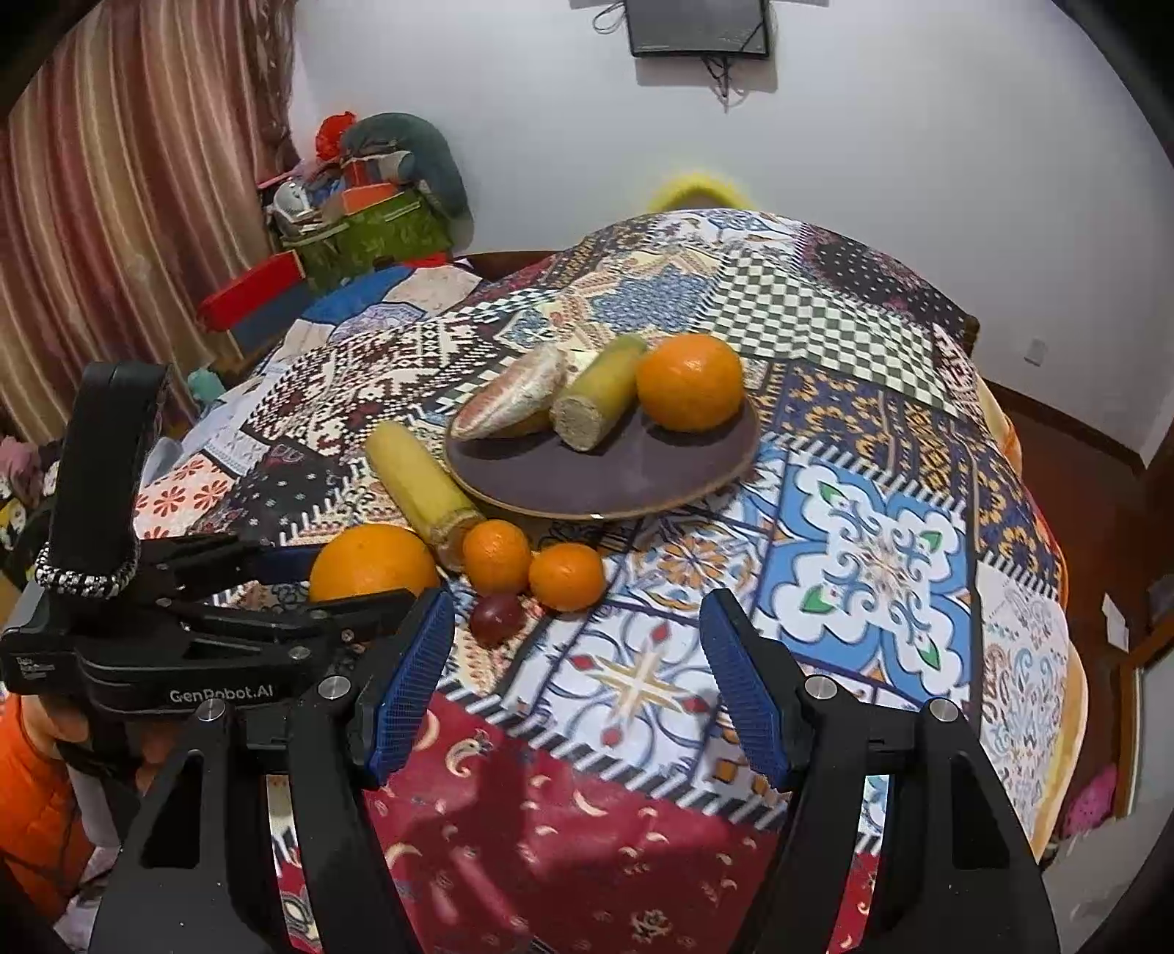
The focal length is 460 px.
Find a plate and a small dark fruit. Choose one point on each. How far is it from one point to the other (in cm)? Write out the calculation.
Plate: pixel (646, 468), depth: about 25.5 cm
Small dark fruit: pixel (499, 617), depth: about 18.9 cm
Gap across the image: about 9.9 cm
Depth gap = 25.5 - 18.9 = 6.6 cm
Distance = sqrt(gap across the image^2 + depth gap^2) = sqrt(9.9^2 + 6.6^2) = 11.9 cm
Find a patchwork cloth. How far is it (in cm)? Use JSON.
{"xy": [878, 538], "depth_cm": 20.2}
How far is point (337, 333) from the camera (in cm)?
84.2
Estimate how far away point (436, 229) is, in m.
1.509
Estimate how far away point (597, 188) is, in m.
1.264
